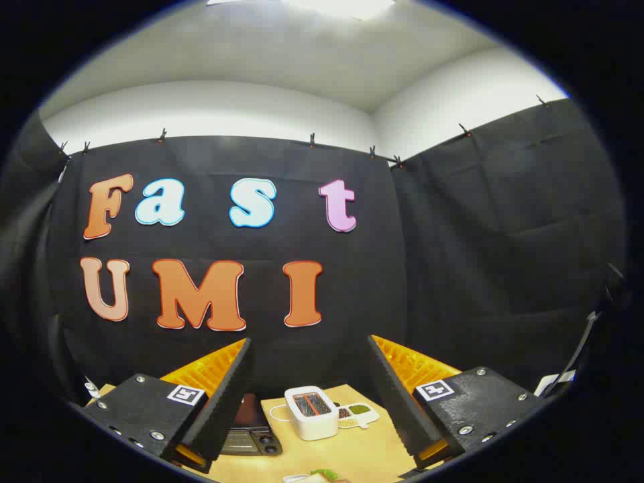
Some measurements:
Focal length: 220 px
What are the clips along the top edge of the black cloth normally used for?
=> They're normally used to clamp fabric and hold it in place.
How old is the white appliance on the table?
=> The photo doesn't show its age, so I can't tell.
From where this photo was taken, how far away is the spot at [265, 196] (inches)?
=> 34.6 inches.
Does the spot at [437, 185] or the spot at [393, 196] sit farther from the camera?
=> The spot at [393, 196].
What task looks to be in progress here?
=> It looks like an open gripper is facing a table with a white toaster-like appliance and some food-like items, maybe for a toasting task, but the exact step isn't clear.
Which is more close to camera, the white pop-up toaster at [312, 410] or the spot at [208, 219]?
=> The white pop-up toaster at [312, 410].
